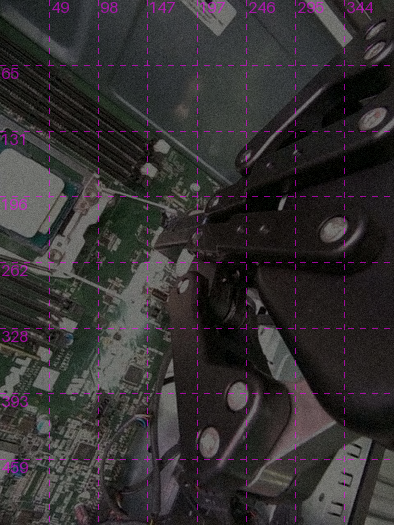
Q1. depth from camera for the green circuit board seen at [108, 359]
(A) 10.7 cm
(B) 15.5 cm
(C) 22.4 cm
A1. C

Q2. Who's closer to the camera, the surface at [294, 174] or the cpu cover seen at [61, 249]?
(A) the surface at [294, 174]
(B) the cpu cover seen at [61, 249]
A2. A

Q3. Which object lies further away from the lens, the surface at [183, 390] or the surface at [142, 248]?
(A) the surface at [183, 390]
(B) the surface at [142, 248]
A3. B

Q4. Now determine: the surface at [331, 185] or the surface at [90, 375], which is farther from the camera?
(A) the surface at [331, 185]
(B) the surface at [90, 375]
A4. B

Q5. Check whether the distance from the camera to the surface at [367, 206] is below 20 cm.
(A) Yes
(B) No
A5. A

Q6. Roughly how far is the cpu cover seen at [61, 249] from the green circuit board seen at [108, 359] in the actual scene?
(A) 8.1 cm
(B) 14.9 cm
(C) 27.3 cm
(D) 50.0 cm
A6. A

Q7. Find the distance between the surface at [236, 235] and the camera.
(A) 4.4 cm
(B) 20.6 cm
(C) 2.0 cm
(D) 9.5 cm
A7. D

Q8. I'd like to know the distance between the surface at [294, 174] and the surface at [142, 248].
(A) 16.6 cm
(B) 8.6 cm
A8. A

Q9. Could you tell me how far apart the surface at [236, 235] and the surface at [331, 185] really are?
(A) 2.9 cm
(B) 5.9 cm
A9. A

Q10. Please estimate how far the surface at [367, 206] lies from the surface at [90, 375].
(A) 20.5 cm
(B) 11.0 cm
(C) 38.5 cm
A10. A

